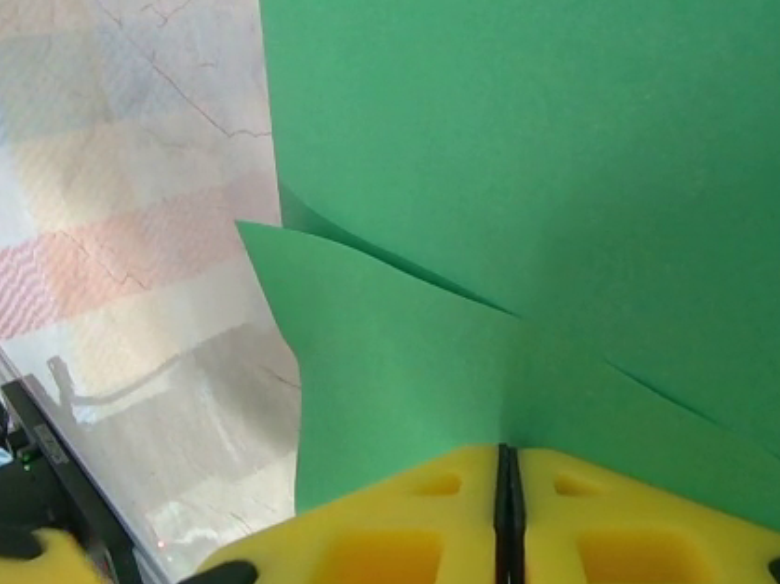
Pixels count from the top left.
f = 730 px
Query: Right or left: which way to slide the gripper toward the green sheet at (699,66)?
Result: Right
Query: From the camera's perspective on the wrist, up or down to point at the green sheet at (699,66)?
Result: Up
